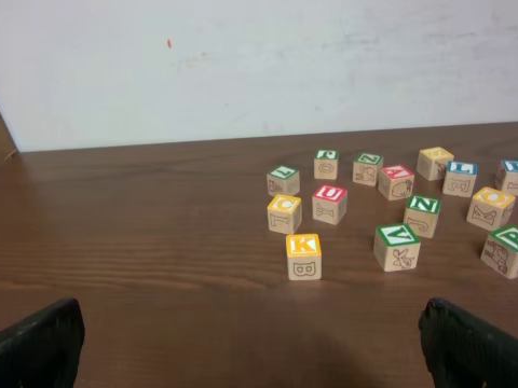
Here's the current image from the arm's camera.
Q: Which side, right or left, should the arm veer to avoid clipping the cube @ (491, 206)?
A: left
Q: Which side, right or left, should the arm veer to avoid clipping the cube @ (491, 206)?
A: left
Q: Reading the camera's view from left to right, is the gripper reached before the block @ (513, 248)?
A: yes
